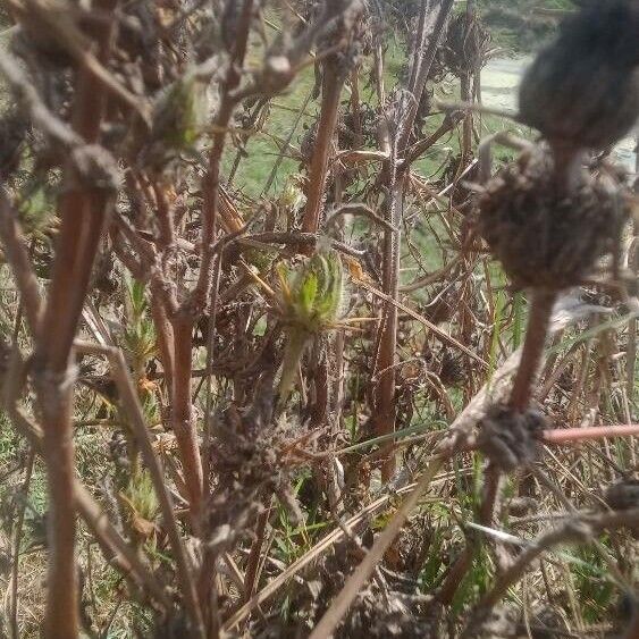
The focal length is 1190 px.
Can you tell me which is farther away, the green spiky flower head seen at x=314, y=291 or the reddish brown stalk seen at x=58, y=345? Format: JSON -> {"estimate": "green spiky flower head"}
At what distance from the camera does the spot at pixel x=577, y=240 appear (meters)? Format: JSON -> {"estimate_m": 0.249}
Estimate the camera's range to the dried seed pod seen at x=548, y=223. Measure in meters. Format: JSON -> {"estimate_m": 0.250}
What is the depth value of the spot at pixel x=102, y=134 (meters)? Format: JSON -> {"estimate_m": 0.253}
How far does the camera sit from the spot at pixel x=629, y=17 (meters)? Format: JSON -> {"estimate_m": 0.240}
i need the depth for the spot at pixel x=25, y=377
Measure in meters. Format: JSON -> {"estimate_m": 0.264}
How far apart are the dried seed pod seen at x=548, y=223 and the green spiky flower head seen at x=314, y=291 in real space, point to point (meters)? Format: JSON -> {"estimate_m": 0.118}
